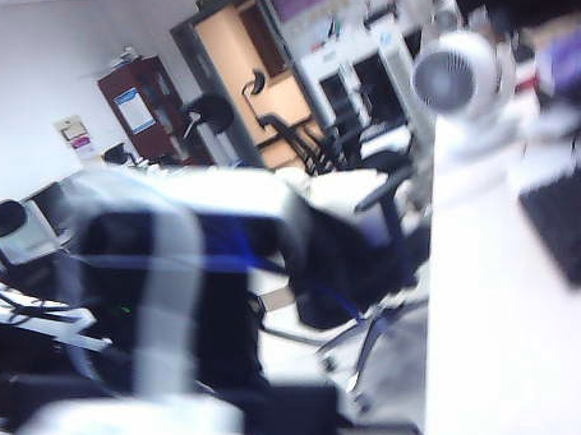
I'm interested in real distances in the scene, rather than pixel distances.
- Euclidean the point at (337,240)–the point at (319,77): 2.44 metres
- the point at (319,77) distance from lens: 3.93 metres
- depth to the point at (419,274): 1.75 metres
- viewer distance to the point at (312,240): 1.74 metres
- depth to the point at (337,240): 1.71 metres
